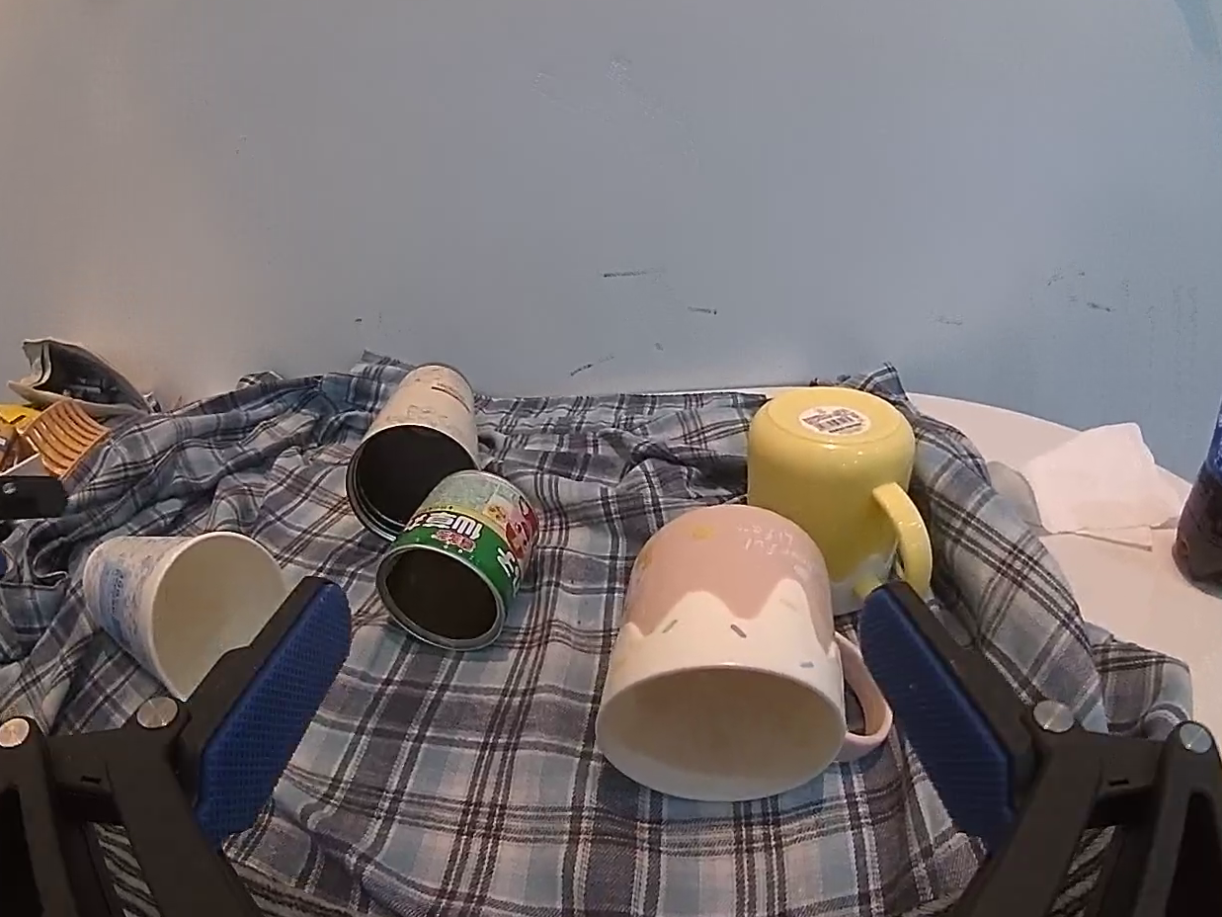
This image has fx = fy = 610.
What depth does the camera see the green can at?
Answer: 25.8 centimeters
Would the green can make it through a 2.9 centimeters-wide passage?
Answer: no
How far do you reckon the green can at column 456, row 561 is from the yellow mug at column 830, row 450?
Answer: 17.2 centimeters
